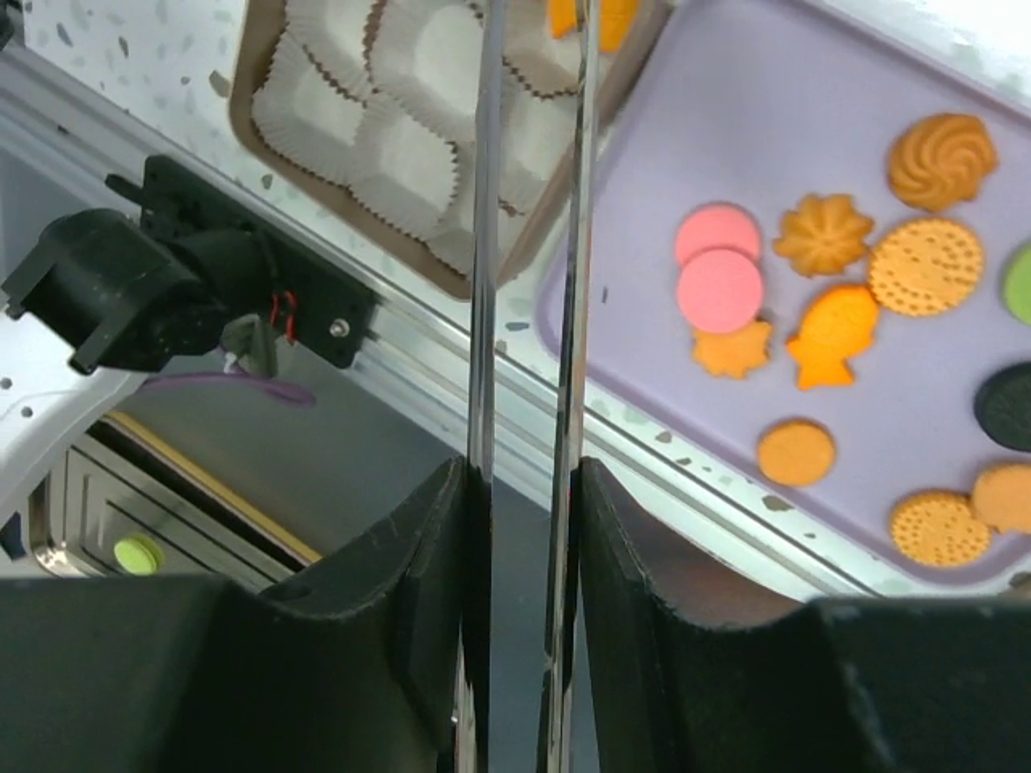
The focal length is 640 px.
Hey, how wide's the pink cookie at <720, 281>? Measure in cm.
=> About 4.4 centimeters.
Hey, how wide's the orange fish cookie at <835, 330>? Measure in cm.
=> About 3.5 centimeters.
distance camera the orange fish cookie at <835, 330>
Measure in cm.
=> About 31.9 centimeters.
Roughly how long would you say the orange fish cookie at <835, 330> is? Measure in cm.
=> About 6.1 centimeters.
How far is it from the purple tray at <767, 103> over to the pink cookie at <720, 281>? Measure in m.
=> About 0.087 meters.
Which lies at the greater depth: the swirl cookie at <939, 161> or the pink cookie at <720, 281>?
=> The pink cookie.
